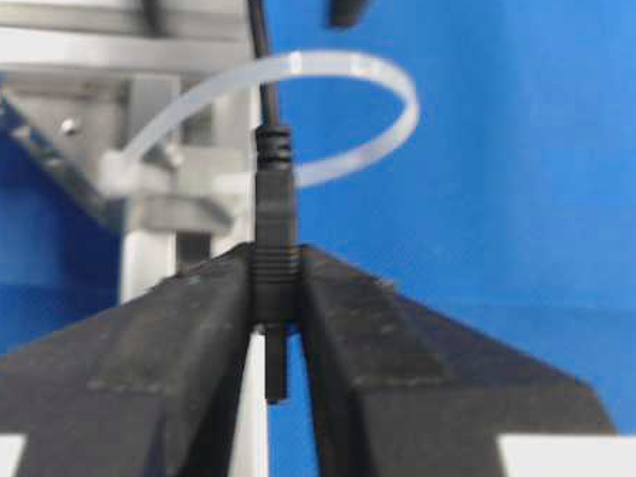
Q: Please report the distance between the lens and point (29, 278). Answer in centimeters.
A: 21.0 centimeters
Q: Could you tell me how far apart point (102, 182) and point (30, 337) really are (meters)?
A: 0.043 meters
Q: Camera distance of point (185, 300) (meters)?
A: 0.112 meters
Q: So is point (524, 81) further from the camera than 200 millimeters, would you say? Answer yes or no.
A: yes
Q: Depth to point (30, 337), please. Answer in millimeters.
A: 204 millimeters
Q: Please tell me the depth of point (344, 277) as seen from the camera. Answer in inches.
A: 5.1 inches
